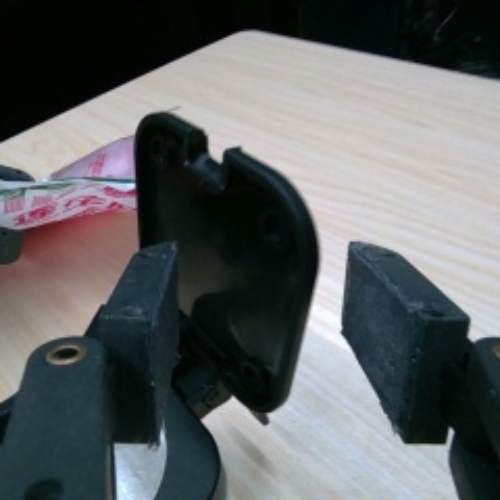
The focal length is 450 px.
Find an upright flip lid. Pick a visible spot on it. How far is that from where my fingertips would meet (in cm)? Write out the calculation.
Where the fingertips would meet: at (260, 276), depth ≈ 11.2 cm
Upright flip lid: at (232, 259), depth ≈ 11.7 cm
Ahead = object depth - fingertip depth = 11.7 - 11.2 = 0.5 cm
Right of the fingertips ≈ -0.7 cm
Down from the fingertips ≈ -0.4 cm
Total distance = sqrt(ahead^2 + right^2 + down^2) = sqrt(0.5^2 + (-0.7)^2 + (-0.4)^2) = 0.9 cm
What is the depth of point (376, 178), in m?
0.352
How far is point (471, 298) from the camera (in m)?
0.258
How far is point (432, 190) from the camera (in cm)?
33.2
